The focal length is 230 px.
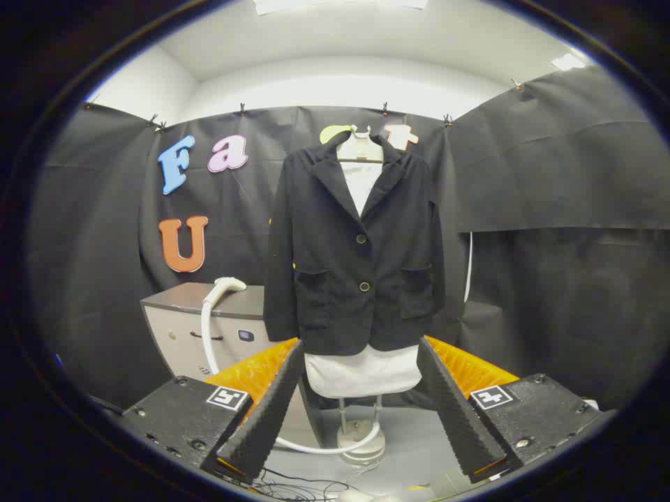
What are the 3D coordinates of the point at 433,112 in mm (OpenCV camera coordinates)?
(568, -999, 1033)

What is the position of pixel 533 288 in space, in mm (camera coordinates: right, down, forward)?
(790, 178, 626)

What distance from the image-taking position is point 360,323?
52.5 centimetres

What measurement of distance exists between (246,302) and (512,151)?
1.18 m

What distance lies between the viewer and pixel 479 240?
96.1cm

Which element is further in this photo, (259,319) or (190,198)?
(190,198)

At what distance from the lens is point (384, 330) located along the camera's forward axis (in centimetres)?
53.4

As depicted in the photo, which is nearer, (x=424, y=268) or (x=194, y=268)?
(x=424, y=268)

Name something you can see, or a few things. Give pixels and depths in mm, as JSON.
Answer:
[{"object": "jacket", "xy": [354, 251], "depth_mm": 543}, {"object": "steamer hose", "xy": [209, 328], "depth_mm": 486}, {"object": "form", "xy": [363, 371], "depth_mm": 530}]

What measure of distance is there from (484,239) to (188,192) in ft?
4.97

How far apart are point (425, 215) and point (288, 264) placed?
1.278 ft

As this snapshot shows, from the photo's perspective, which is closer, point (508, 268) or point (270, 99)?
point (508, 268)

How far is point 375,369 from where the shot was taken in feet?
1.75

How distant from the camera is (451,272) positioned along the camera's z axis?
1038 mm

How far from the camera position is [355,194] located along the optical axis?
0.56m

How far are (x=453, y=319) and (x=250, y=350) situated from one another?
1001 mm

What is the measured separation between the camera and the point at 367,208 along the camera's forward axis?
546mm

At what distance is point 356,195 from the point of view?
560mm
